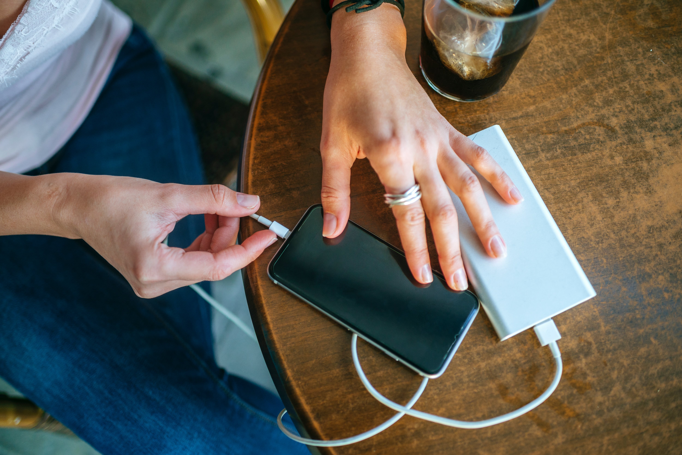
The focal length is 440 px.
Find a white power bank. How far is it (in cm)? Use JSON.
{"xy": [528, 253], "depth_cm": 30.2}
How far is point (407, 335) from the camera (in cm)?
30.3
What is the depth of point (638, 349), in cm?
30.5
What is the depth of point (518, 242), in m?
0.306
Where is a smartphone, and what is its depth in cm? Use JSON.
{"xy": [374, 292], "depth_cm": 31.7}
